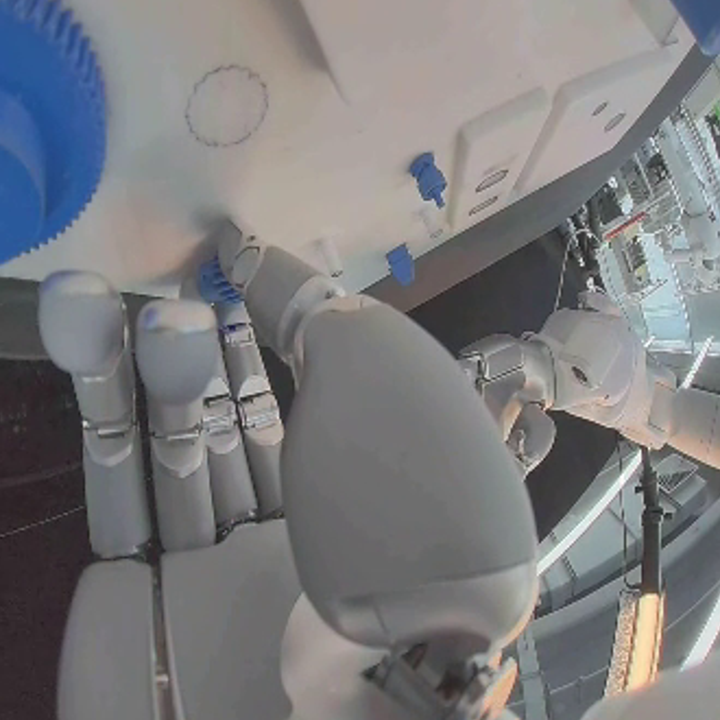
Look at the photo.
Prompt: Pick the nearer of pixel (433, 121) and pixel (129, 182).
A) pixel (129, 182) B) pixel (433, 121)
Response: A

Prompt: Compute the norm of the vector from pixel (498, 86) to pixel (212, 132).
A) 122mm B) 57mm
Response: A

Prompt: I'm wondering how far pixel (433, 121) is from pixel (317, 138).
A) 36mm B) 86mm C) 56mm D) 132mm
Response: C

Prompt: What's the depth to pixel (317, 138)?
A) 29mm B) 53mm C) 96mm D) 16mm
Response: C

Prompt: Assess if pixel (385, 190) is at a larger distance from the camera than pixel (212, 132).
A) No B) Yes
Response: B

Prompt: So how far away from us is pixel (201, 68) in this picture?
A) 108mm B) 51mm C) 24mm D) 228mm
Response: B

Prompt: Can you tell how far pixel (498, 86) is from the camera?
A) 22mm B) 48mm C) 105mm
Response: C

